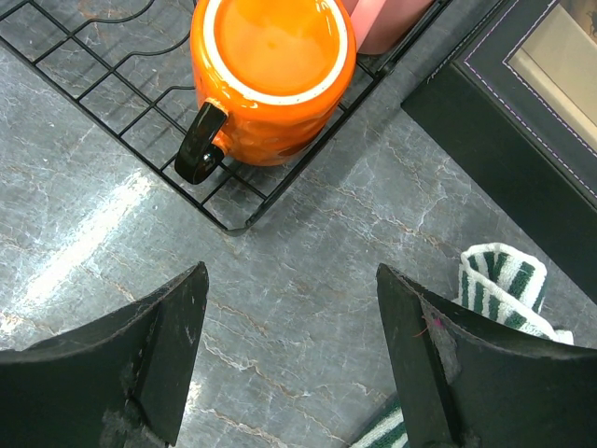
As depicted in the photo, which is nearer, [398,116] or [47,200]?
[47,200]

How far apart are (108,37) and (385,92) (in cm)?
21.9

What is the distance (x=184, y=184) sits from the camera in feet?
0.88

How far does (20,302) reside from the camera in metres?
0.25

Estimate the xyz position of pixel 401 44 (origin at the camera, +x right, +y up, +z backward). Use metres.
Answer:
(0.068, 0.117, -0.234)

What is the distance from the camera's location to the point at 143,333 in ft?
0.28

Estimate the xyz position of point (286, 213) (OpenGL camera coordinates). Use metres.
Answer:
(-0.008, 0.009, -0.280)

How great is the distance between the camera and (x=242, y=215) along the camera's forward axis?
0.27m

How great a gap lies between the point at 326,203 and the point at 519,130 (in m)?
0.14

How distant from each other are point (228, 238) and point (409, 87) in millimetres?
196

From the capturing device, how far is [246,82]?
17.1cm

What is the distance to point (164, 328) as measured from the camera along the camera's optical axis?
0.329ft

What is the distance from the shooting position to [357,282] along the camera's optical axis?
28.5 centimetres

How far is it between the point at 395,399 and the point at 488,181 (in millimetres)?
188

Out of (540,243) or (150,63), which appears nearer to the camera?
(150,63)

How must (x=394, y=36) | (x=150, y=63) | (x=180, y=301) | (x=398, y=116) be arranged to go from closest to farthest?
(x=180, y=301) < (x=394, y=36) < (x=150, y=63) < (x=398, y=116)

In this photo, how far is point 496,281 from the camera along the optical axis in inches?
9.60

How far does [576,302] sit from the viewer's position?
0.31 meters

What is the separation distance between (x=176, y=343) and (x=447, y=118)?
24.8 centimetres

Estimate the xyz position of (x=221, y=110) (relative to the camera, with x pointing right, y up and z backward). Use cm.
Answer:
(-3.6, 5.5, -17.5)

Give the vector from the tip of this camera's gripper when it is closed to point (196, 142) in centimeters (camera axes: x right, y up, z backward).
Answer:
(-4.9, 6.3, -3.6)

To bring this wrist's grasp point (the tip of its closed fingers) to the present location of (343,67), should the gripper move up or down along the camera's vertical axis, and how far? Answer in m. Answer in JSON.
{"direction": "up", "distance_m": 0.099}

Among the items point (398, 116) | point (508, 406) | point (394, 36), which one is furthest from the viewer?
point (398, 116)

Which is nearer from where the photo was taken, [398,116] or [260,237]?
[260,237]

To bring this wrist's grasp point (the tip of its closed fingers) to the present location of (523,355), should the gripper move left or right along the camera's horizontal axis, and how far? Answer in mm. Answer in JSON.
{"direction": "right", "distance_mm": 40}

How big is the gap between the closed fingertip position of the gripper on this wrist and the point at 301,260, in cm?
13.0

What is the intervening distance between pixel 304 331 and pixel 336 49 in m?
0.19
